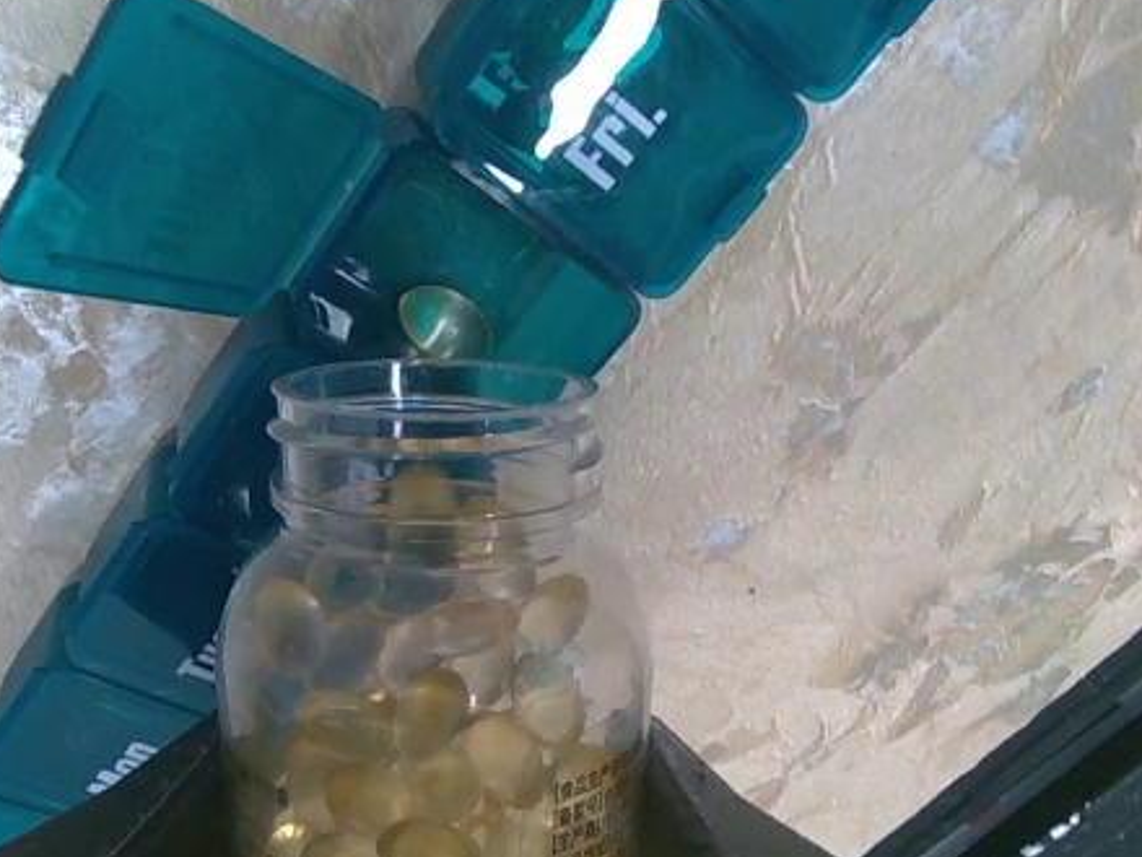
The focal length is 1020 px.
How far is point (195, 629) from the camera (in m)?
0.141
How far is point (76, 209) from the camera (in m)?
0.084
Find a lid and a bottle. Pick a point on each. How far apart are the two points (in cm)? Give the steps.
Lid: pixel (195, 159), depth ≈ 8.9 cm
Bottle: pixel (437, 671), depth ≈ 10.4 cm
Offset in the image plane ≈ 5.1 cm
Depth offset = 10.4 − 8.9 = 1.5 cm
Distance = √(offset in the image plane² + depth offset²) = √(5.1² + 1.5²) = 5.3 cm
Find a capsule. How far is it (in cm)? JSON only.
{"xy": [291, 627], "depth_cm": 10.6}
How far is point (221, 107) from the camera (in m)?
0.087
